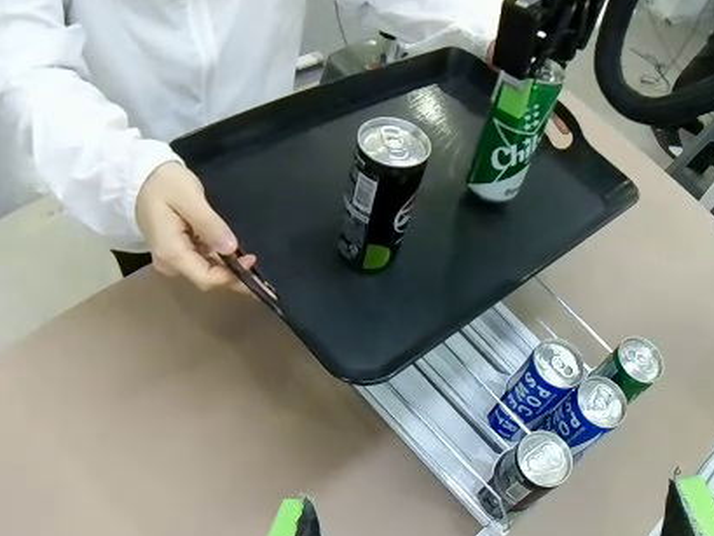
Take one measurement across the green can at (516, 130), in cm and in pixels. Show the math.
Physical span ≈ 4.8 cm
Endpoints: (486, 121), (539, 138)
Span in the image = √((539 − 486)² + (138 − 121)²) = 56 px
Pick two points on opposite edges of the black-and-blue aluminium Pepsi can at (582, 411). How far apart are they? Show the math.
Physical span ≈ 4.9 cm
Endpoints: (569, 395), (603, 435)
Span in the image = √((603 − 569)² + (435 − 395)²) = 52 px
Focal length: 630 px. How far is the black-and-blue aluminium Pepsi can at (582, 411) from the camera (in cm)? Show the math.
Depth = focal length × physical span / span in the image = 630 × 4.9 / 52 = 59.4 cm
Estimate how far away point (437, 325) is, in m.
0.512
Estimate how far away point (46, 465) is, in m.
0.520
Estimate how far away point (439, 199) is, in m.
0.593
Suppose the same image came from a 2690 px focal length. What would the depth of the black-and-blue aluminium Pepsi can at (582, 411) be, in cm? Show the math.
Depth = focal length × physical span / span in the image = 2690 × 4.9 / 52 = 253.5 cm
